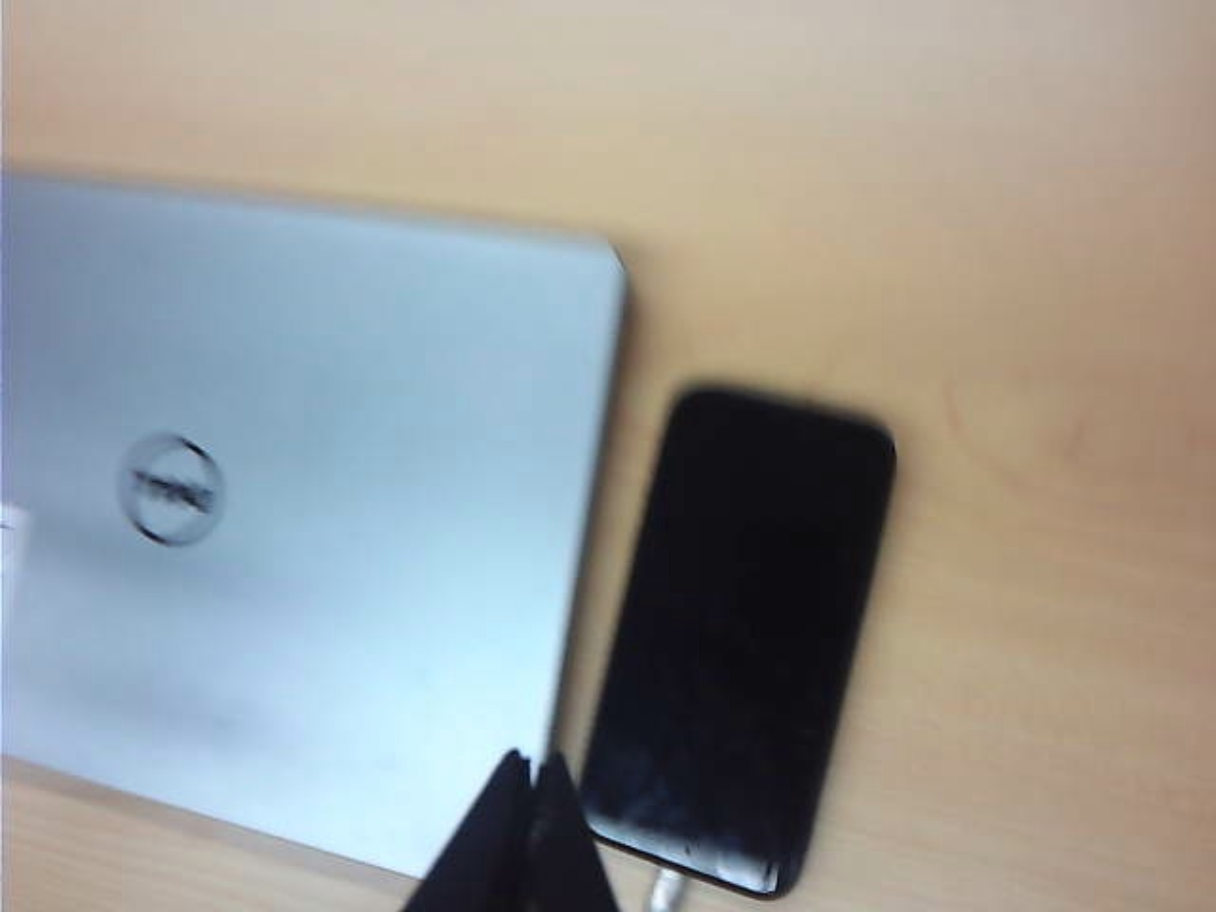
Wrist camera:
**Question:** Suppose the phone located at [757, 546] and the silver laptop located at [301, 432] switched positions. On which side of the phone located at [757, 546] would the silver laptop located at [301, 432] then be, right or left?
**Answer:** right

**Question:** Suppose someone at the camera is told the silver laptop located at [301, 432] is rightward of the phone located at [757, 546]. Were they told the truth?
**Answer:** no

